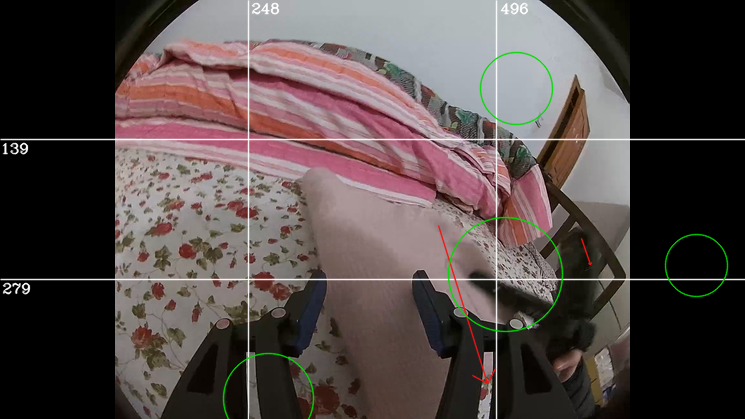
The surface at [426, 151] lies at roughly 15.7 inches from the camera.
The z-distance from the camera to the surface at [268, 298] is 5.2 inches.
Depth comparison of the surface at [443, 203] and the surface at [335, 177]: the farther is the surface at [443, 203].
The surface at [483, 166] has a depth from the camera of 19.4 inches.
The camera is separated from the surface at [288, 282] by 6.1 inches.
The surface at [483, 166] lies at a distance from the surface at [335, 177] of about 18.1 inches.
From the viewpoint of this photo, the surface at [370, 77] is 13.3 inches away.
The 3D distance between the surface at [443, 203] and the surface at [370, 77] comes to 14.7 inches.
